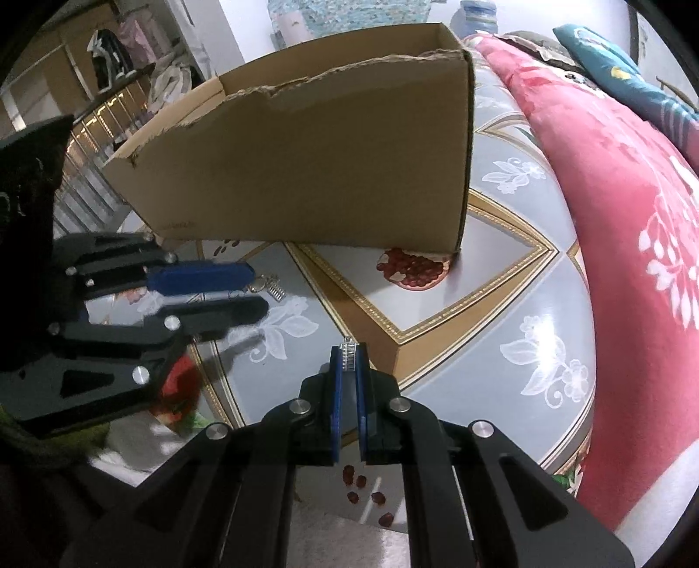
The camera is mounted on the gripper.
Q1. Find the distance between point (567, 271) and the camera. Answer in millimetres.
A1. Roughly 124 millimeters from the viewpoint.

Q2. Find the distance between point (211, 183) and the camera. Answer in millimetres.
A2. Roughly 148 millimeters from the viewpoint.

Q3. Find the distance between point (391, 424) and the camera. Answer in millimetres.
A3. Roughly 75 millimeters from the viewpoint.

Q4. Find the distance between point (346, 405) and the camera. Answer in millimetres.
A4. Roughly 121 millimeters from the viewpoint.

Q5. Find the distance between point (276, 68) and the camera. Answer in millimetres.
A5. Roughly 243 millimeters from the viewpoint.

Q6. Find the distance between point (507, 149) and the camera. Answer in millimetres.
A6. Roughly 181 millimeters from the viewpoint.

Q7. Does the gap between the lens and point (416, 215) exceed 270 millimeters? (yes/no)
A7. No.

